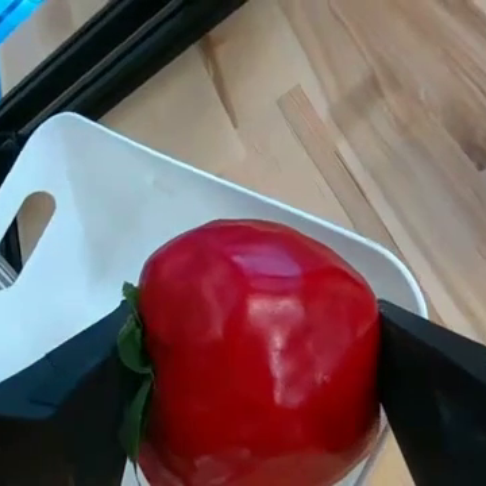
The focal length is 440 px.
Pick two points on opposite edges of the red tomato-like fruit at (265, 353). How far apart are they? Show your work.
True size ~ 4.6 cm
Edge pixels: (149, 353), (377, 353)
Apparent size = 377 - 149 = 228 px
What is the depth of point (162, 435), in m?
0.085
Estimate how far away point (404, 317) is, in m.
0.093
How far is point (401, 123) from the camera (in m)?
0.207
